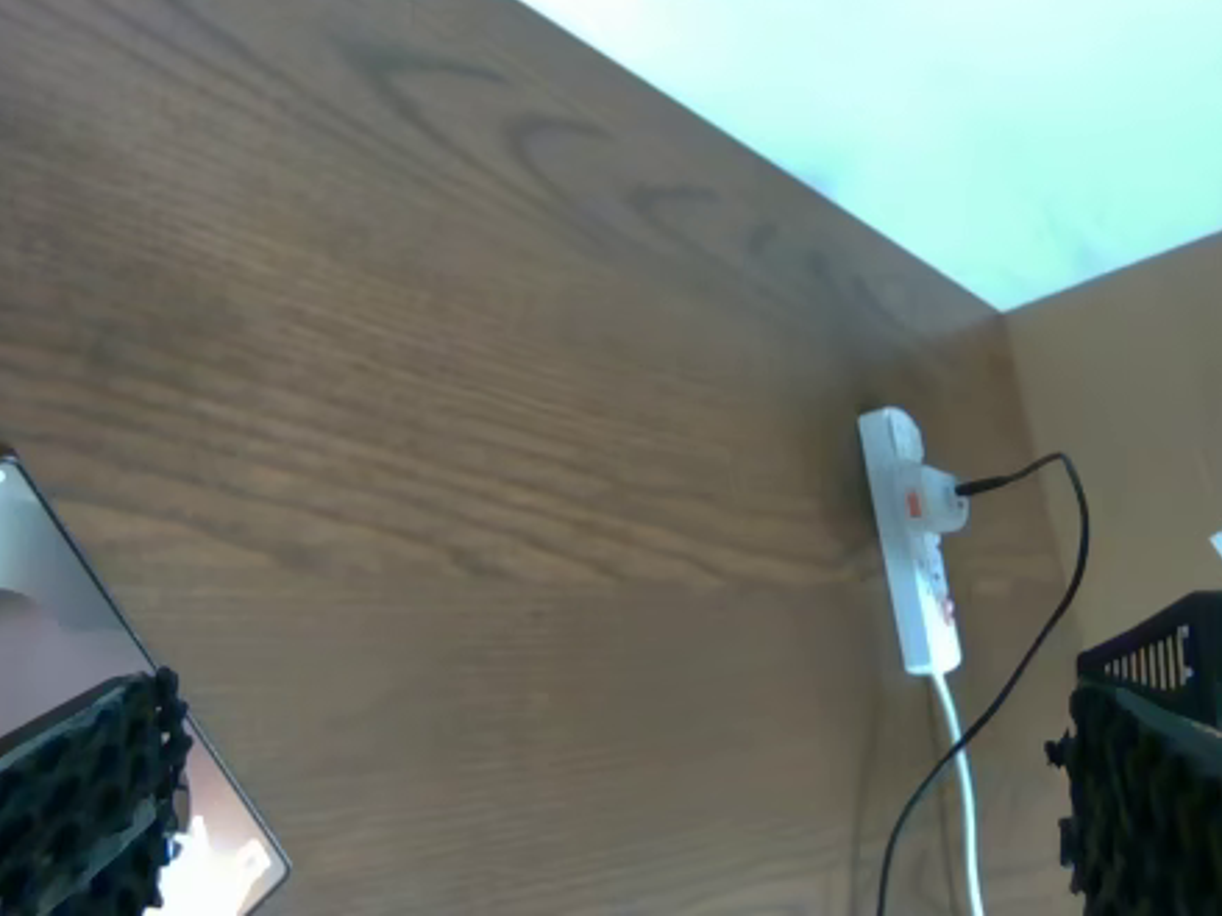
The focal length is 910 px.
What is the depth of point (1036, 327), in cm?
110.0
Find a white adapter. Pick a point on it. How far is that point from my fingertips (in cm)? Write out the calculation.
Where the fingertips would meet: pixel (634, 736), depth ≈ 9.5 cm
White adapter: pixel (919, 508), depth ≈ 68.7 cm
Forward = object depth - fingertip depth = 68.7 - 9.5 = 59.2 cm
Right of the fingertips ≈ 21.1 cm
Down from the fingertips ≈ 3.6 cm
Straight-line distance = √(forward² + right² + down²) = √(59.2² + 21.1² + 3.6²) = 63.0 cm
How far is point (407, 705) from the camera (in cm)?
36.1
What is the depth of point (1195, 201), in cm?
91.7
